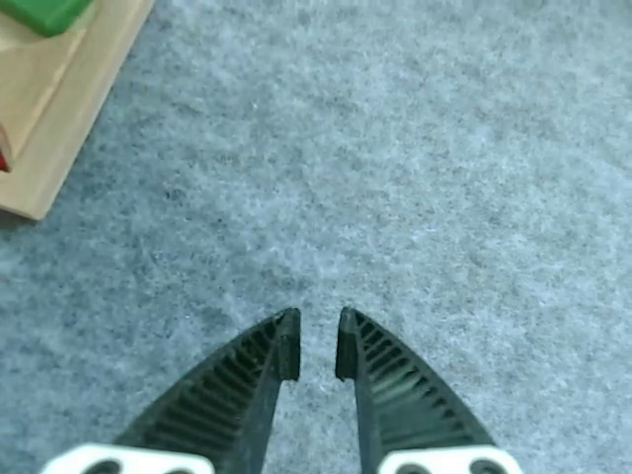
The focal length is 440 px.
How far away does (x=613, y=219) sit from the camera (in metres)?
0.173

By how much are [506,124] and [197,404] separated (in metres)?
0.149

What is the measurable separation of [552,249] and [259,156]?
11.2 cm

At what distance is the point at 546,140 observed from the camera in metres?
0.176

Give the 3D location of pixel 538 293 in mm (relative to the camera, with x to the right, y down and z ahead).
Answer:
(75, 20, 161)

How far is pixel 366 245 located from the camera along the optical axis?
0.502 feet

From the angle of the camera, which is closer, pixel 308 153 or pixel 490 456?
pixel 490 456

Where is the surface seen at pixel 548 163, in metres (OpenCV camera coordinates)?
(0.085, -0.029, 0.174)

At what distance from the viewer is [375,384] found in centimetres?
9.0

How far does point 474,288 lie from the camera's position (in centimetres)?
15.7

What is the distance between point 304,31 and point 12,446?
161 millimetres

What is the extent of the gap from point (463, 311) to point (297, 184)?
7.2 centimetres

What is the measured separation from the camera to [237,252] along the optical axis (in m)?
0.144

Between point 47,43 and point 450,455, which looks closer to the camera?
point 450,455

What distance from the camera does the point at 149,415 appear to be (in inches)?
3.23

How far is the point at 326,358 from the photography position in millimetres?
142

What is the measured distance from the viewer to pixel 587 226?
0.170 metres

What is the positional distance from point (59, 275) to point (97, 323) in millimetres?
18

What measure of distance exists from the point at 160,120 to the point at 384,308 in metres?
0.098

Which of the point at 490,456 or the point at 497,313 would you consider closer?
the point at 490,456

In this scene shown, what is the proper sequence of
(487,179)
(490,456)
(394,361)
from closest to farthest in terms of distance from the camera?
(490,456) → (394,361) → (487,179)

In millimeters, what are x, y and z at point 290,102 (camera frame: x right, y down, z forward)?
(-14, -48, 158)

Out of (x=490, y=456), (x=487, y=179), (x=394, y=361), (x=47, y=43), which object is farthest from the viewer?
(x=487, y=179)
